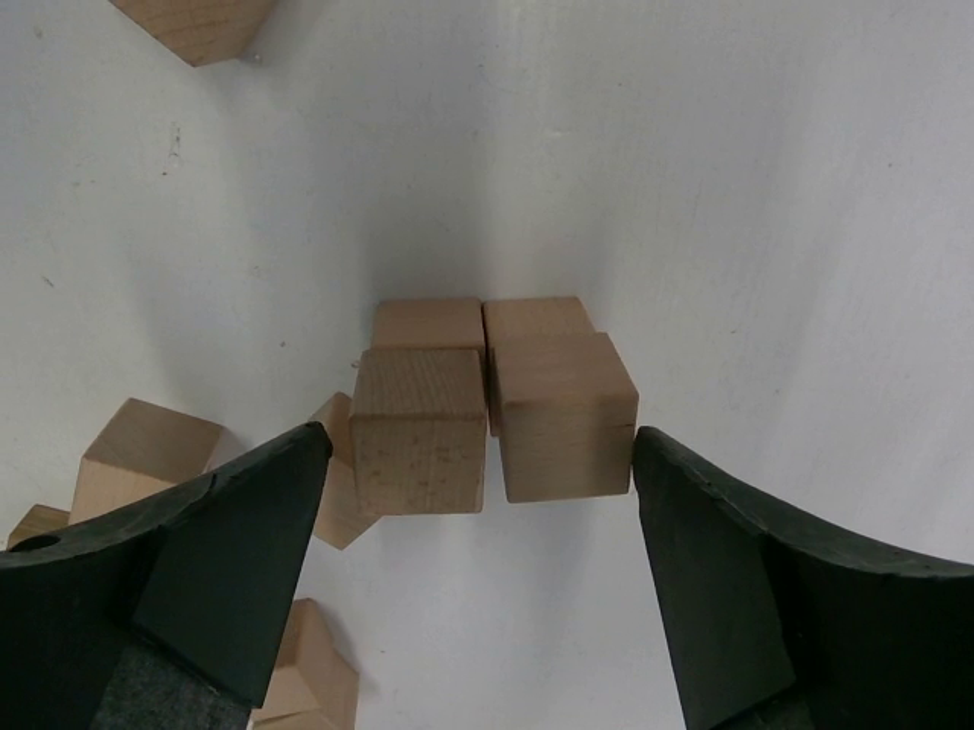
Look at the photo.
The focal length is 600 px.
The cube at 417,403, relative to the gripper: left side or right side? left
